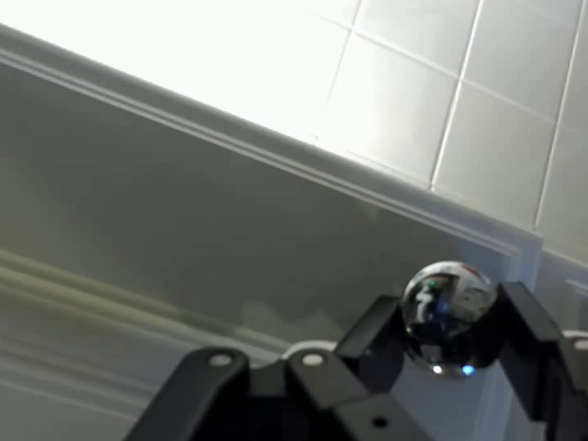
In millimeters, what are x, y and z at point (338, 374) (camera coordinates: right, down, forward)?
(9, 30, 116)

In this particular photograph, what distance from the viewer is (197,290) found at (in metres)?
0.163

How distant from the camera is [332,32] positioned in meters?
0.532

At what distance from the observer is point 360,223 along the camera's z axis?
0.175 meters

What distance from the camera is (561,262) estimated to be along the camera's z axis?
195 mm

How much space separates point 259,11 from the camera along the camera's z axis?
52.2cm

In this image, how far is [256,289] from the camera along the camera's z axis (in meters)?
0.166

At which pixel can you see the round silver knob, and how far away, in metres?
(448,301), 0.157 metres

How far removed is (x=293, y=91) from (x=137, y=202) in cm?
36.6

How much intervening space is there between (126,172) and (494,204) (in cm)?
43.0

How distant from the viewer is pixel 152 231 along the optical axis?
163 mm

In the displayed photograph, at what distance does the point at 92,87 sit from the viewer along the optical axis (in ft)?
0.549

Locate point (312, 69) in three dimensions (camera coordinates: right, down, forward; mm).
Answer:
(17, -129, 520)

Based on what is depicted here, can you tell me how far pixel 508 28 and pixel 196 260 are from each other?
51.0cm

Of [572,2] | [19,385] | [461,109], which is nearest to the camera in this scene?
[19,385]

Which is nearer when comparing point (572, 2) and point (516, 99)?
point (516, 99)

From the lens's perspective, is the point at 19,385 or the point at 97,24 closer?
the point at 19,385

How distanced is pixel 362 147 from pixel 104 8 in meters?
0.234
